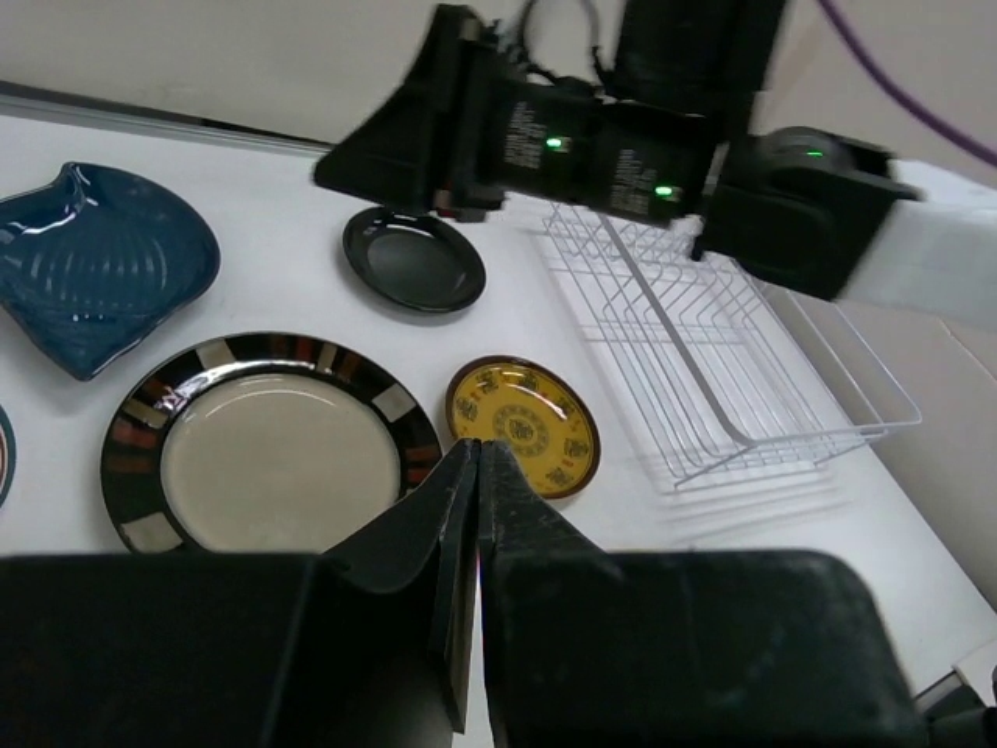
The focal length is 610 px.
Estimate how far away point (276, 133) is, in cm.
68.4
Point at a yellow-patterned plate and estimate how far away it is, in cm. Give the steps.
Position in the image: (503, 398)
Endpoints: (457, 373), (596, 468)
Apparent size = sqrt((596 - 457)^2 + (468 - 373)^2) = 168 px
Actual size ≈ 15.0 cm
Distance = focal length * actual size / apparent size = 610 * 15.0 / 168 = 54.5 cm
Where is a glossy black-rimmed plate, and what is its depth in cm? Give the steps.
Position in the image: (265, 440)
Endpoints: (103, 444), (438, 441)
Apparent size = sqrt((438 - 103)^2 + (444 - 441)^2) = 335 px
Actual size ≈ 22.2 cm
Distance = focal length * actual size / apparent size = 610 * 22.2 / 335 = 40.4 cm
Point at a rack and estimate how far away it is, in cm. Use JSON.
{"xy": [718, 413], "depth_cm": 66.8}
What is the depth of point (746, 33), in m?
0.242
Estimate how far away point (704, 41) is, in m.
0.247
